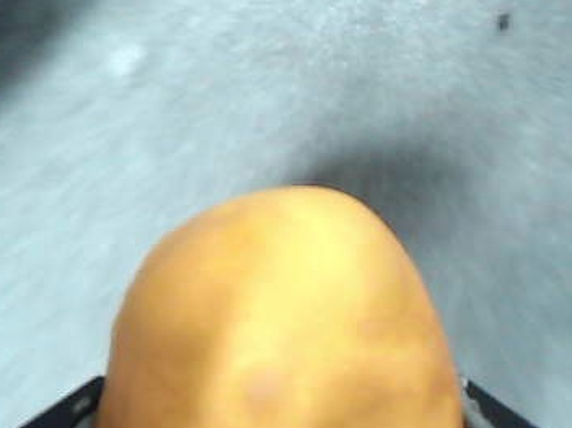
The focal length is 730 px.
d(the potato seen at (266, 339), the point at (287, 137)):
8.9 cm
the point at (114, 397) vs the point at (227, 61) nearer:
The point at (114, 397)
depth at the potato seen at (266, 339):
9.3 cm
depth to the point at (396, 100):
17.1 cm
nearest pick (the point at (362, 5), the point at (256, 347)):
The point at (256, 347)
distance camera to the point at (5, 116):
18.2 cm
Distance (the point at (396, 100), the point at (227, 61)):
4.1 cm
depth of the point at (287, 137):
17.4 cm
